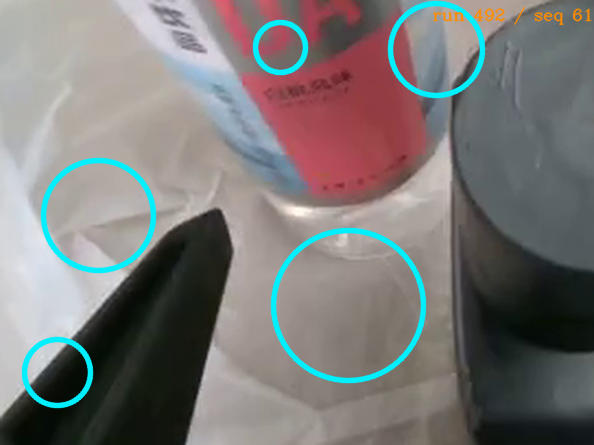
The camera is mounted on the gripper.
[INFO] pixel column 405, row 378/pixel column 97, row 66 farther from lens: Pixel column 97, row 66
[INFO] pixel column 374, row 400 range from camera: 200mm
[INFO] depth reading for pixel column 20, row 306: 157mm
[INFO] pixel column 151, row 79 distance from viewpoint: 246mm
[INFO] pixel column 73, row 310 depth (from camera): 165mm
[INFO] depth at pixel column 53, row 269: 164mm
